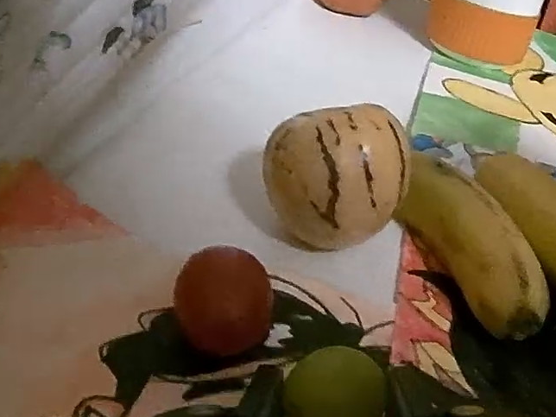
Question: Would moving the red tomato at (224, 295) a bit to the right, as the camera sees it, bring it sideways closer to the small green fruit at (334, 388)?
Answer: yes

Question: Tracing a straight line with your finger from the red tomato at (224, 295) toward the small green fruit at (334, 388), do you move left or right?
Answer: right

